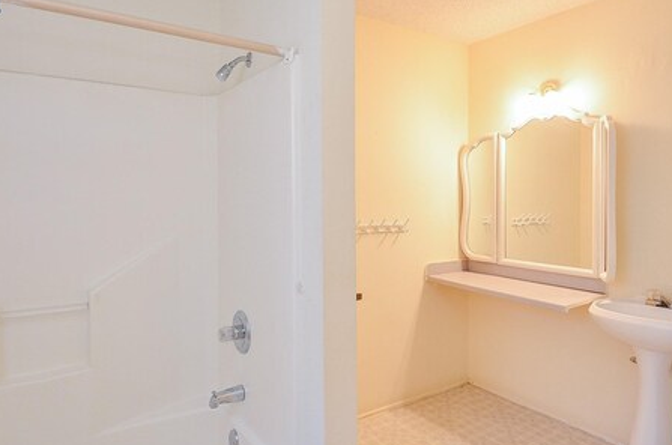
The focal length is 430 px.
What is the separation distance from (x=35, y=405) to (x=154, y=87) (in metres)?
1.32

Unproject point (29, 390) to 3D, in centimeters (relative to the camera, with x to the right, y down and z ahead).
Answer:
(-113, 62, 149)

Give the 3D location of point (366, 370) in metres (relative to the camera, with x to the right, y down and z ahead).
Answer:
(0.18, 0.91, 2.64)

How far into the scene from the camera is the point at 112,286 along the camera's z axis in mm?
1675

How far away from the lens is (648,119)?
2.25 metres

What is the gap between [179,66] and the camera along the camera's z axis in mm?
1834

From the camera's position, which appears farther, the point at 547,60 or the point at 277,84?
the point at 547,60

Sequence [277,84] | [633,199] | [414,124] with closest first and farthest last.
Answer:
[277,84] → [633,199] → [414,124]

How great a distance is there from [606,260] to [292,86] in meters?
1.89

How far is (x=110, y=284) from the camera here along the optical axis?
1.67 metres

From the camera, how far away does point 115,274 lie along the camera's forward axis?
5.53 ft

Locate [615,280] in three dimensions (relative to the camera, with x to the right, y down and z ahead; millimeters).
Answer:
(1462, 307, 2382)

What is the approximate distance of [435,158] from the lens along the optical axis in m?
2.92

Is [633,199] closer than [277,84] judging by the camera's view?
No

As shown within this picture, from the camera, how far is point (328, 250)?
1260 mm

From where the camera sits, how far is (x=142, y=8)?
177cm

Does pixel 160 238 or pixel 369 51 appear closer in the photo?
pixel 160 238

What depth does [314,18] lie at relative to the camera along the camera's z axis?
128 cm

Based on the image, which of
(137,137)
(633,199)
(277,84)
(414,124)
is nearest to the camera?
(277,84)

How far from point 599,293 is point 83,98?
267 centimetres

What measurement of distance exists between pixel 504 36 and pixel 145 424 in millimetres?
2971

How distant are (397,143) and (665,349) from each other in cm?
165

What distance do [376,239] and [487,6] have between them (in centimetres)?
143
